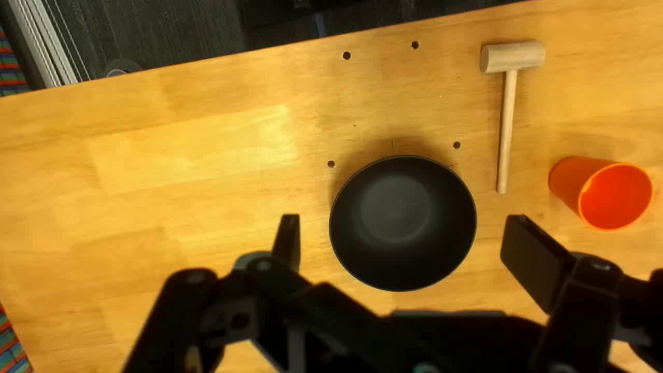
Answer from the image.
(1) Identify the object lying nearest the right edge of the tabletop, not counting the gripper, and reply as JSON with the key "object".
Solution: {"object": "orange cup"}
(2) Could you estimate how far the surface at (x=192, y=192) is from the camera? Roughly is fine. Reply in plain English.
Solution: The z-distance from the camera to the surface at (x=192, y=192) is 514 millimetres.
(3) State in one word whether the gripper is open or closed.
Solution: Open
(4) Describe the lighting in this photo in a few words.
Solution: Warm and uneven, with dark edges
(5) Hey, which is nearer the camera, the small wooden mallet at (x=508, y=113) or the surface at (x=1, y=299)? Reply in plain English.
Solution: Of the small wooden mallet at (x=508, y=113) and the surface at (x=1, y=299), nearest the camera position is the small wooden mallet at (x=508, y=113).
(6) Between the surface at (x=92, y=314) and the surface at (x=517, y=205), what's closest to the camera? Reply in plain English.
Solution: In the depth comparison of the surface at (x=92, y=314) and the surface at (x=517, y=205), the closer one is the surface at (x=517, y=205).
